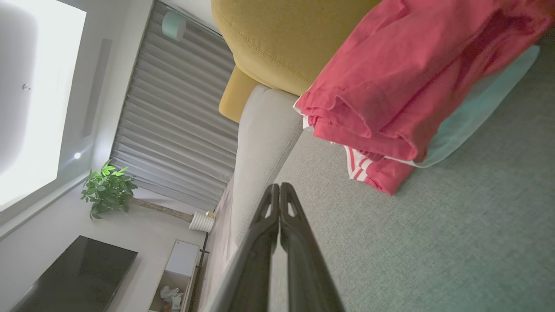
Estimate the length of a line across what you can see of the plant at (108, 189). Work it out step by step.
Physical span ≈ 76.2 cm
Edges: (86, 201), (134, 178)
Span in pixels = √((134 - 86)² + (201 - 178)²) = 53 px
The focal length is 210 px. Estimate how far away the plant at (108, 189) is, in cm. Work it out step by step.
Depth = focal length · physical span / span in pixels = 210 · 76.2 / 53 = 301.9 cm
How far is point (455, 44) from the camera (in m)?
0.106
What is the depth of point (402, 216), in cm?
15.8
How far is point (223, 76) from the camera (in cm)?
350.2
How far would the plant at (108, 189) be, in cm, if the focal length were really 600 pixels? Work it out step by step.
Depth = focal length · physical span / span in pixels = 600 · 76.2 / 53 = 862.6 cm
